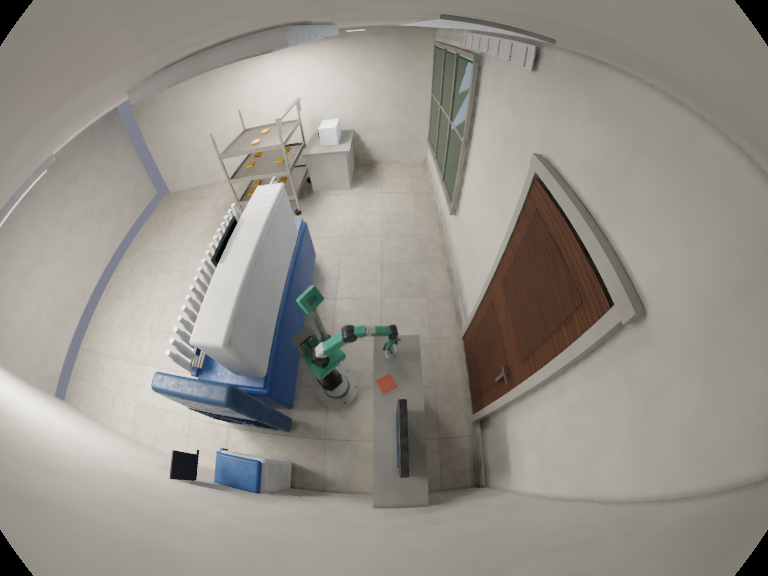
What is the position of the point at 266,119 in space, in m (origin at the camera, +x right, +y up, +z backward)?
(-2.463, 3.532, -4.612)

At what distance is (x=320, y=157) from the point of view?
176.25 inches

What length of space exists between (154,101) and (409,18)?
261.89 inches

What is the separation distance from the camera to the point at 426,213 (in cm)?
461.2

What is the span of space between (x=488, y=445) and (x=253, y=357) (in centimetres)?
227.2

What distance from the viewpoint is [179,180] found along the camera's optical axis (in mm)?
5482

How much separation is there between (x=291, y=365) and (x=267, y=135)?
12.503 ft

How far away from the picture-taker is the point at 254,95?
4124 millimetres

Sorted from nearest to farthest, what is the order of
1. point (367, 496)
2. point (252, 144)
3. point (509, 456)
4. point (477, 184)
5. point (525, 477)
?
point (525, 477) < point (509, 456) < point (367, 496) < point (477, 184) < point (252, 144)

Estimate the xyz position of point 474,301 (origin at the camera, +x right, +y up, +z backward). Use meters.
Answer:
(0.990, -0.148, -2.880)

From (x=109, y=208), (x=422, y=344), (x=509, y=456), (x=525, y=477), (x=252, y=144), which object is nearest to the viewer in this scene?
(x=525, y=477)

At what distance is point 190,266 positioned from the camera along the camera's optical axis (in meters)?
4.041

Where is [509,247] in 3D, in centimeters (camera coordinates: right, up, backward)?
(91.0, 29.4, -182.7)

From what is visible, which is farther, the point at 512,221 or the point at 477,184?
the point at 477,184

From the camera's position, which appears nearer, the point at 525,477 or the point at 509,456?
the point at 525,477

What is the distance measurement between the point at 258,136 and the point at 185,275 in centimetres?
276.1

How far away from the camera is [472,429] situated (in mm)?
2507

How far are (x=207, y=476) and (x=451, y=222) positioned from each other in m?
4.315

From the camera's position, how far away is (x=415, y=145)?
17.422 feet

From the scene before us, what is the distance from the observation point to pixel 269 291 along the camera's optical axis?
7.644 feet

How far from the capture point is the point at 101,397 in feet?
8.170

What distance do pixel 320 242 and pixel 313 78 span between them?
10.754 feet

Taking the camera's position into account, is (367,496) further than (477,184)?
No
